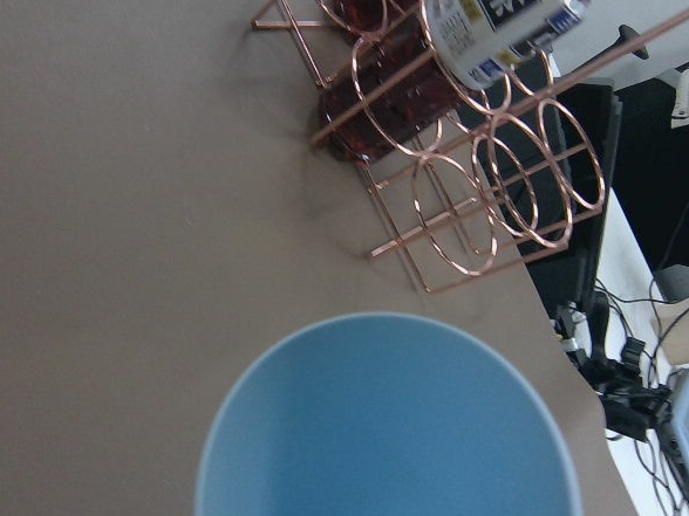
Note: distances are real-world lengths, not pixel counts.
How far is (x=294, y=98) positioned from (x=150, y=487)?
0.845 feet

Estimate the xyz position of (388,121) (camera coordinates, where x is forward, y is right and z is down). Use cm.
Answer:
(37.1, 3.0, -9.3)

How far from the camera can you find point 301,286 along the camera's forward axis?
1.103 feet

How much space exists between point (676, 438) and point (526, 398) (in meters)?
0.928

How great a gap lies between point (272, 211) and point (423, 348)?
0.613 ft

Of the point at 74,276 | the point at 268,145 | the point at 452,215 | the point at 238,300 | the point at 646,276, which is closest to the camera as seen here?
the point at 74,276

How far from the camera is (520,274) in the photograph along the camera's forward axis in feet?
1.771

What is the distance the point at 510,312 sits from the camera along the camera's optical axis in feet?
1.651

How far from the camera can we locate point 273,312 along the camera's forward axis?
0.316 meters

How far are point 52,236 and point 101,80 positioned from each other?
90mm

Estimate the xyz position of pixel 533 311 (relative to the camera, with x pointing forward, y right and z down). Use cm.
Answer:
(53.7, 18.6, 5.3)

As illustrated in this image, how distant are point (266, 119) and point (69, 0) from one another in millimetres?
125

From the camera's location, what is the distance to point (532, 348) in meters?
0.515

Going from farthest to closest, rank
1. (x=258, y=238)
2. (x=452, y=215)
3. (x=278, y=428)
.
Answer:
(x=452, y=215), (x=258, y=238), (x=278, y=428)

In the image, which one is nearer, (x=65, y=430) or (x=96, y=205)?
(x=65, y=430)

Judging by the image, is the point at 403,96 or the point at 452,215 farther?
the point at 452,215

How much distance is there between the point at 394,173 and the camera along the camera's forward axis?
1.421 feet

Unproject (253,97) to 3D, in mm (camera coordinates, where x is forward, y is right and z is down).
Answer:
(351, -58, -103)

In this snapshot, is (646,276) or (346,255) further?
(646,276)

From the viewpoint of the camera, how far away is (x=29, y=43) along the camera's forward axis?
0.259m

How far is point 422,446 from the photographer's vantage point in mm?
169

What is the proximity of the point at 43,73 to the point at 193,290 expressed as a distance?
12.7 centimetres

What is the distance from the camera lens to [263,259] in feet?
1.053
